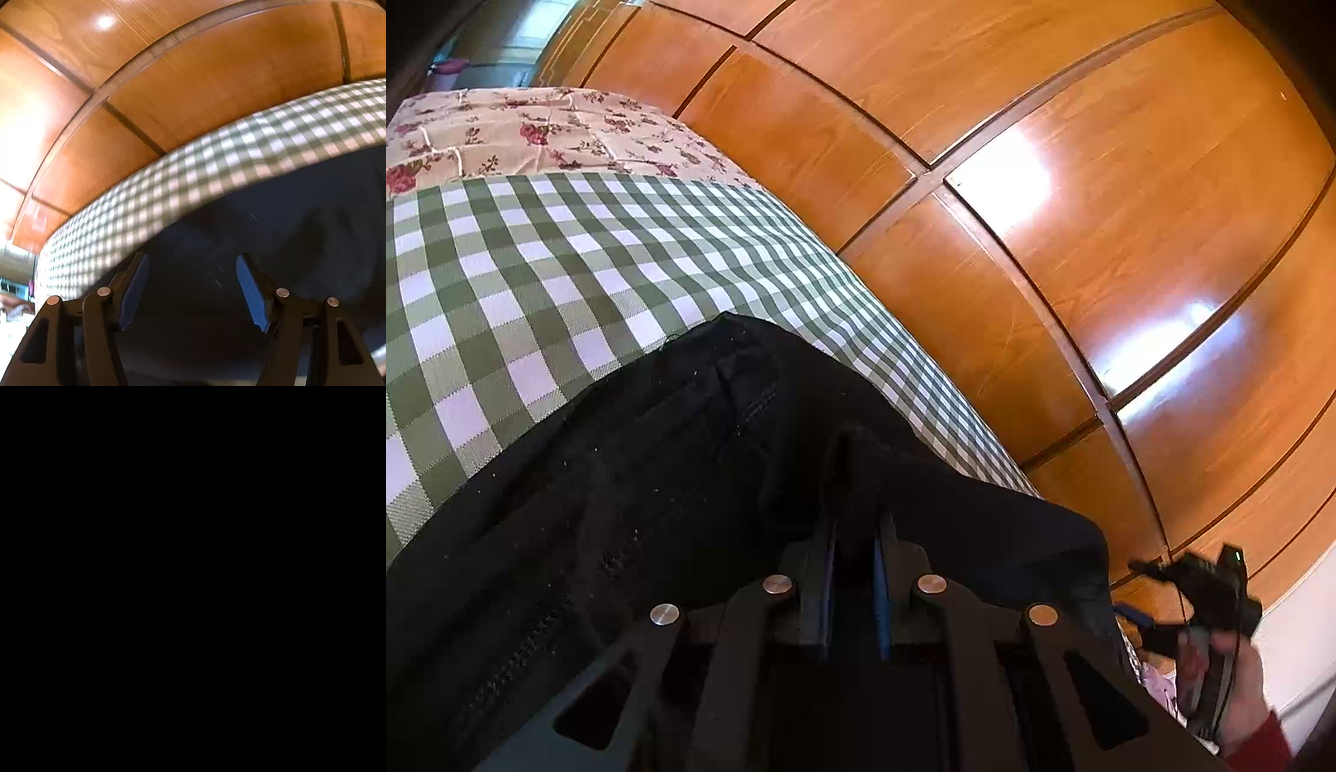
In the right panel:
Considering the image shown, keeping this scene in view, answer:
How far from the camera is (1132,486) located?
1.453 feet

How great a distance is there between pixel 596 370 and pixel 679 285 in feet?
0.227

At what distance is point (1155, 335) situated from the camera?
34.9 centimetres

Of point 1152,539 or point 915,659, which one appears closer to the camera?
point 915,659

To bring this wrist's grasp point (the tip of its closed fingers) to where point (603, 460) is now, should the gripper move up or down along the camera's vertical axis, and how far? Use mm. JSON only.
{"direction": "up", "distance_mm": 22}

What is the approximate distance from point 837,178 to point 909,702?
1.502 ft

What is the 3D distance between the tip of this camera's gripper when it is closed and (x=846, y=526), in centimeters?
2.2

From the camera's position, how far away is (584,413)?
0.083 metres

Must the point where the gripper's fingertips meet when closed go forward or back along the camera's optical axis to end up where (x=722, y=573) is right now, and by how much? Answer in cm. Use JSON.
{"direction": "back", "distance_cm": 3.5}

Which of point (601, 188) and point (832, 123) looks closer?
point (601, 188)

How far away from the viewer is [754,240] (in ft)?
0.772

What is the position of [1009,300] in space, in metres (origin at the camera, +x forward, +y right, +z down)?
(0.386, 0.177, -0.130)

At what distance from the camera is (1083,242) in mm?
330

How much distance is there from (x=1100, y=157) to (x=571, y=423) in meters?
0.505

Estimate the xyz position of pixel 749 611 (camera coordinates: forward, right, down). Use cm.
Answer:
(6.7, -2.2, 4.1)

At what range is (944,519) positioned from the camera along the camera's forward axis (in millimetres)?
155

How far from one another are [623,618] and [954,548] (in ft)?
0.426

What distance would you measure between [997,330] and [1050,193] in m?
0.178

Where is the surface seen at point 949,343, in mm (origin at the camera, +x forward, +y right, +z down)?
(424, 110, -84)

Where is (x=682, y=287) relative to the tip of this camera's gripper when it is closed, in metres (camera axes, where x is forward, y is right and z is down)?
(0.018, -0.078, -0.092)

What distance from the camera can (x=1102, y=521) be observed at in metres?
0.479

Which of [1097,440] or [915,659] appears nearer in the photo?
[915,659]

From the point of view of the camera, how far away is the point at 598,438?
8.3 centimetres

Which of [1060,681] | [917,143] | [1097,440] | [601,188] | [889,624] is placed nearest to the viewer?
[1060,681]

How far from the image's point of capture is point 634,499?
8.5cm

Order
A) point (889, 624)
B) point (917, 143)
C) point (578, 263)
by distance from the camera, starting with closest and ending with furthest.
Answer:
1. point (889, 624)
2. point (578, 263)
3. point (917, 143)

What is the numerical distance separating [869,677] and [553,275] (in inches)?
6.87
